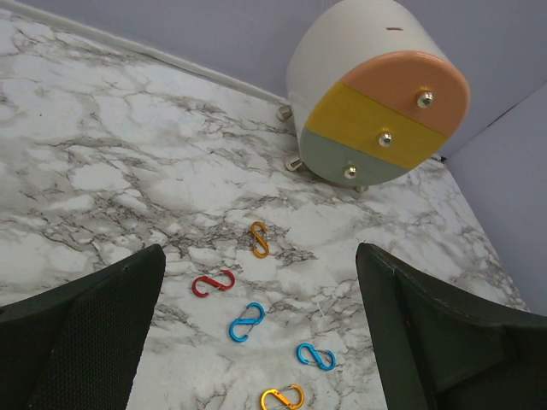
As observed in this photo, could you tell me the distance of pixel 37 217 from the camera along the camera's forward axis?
0.316 meters

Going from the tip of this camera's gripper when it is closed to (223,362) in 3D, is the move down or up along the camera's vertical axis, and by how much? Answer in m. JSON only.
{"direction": "down", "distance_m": 0.133}

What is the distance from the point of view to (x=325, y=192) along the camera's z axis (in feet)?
1.869

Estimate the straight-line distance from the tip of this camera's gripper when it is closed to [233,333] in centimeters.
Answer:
22.9

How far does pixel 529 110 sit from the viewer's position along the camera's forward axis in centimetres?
80.3

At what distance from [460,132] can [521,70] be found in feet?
0.618

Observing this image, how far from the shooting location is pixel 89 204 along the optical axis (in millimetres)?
349

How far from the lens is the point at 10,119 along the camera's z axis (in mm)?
356

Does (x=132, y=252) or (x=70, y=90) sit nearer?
(x=132, y=252)

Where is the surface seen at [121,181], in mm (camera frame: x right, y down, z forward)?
(-178, -32, 384)

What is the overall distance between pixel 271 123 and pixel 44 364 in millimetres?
565

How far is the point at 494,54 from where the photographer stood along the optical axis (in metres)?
0.682

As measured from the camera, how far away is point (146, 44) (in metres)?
0.544

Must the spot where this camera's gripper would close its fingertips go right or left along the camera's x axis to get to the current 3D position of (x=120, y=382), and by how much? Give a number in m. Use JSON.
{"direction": "left", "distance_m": 0.042}

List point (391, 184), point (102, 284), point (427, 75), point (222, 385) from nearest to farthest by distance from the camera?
point (102, 284)
point (222, 385)
point (427, 75)
point (391, 184)

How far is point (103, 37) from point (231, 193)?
316 millimetres

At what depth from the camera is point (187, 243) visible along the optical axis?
38.2 centimetres

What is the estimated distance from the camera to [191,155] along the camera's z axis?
1.508ft

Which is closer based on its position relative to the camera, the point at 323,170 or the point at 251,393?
the point at 251,393

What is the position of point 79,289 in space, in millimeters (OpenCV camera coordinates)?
(-54, 22, 91)

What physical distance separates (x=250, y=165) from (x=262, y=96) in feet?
0.637

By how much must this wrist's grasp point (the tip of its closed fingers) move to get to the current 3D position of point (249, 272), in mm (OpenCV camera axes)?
(-26, 58, 254)

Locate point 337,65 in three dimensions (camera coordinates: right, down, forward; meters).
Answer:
(0.078, -0.186, 0.430)

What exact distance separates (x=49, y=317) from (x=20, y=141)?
0.365 m

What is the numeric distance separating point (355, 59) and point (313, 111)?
8.1cm

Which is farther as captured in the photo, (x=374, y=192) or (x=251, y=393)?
(x=374, y=192)

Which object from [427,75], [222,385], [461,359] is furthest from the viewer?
[427,75]
